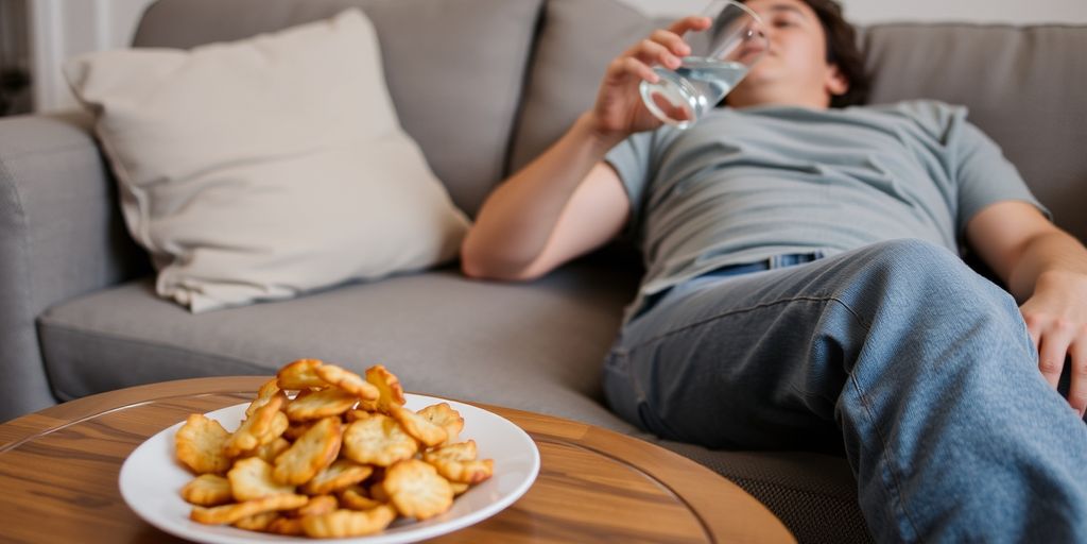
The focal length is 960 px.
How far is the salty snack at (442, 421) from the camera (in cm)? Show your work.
Endpoints: (428, 405), (458, 440)
True size ≈ 3.4 cm
Size in the image = √((458 - 428)² + (440 - 405)²) = 46 px
Distance = focal length · true size / size in the image = 960 · 3.4 / 46 = 71.0 cm
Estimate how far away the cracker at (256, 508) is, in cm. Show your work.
Endpoints: (190, 518), (309, 500)
True size ≈ 7.1 cm
Size in the image = √((309 - 190)² + (518 - 500)²) = 120 px
Distance = focal length · true size / size in the image = 960 · 7.1 / 120 = 56.8 cm
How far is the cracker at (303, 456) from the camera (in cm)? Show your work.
Endpoints: (276, 482), (343, 426)
True size ≈ 5.5 cm
Size in the image = √((343 - 276)² + (482 - 426)²) = 87 px
Distance = focal length · true size / size in the image = 960 · 5.5 / 87 = 60.7 cm
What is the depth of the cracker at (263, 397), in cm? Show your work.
Endpoints: (244, 413), (279, 386)
True size ≈ 3.3 cm
Size in the image = √((279 - 244)² + (413 - 386)²) = 44 px
Distance = focal length · true size / size in the image = 960 · 3.3 / 44 = 72.0 cm
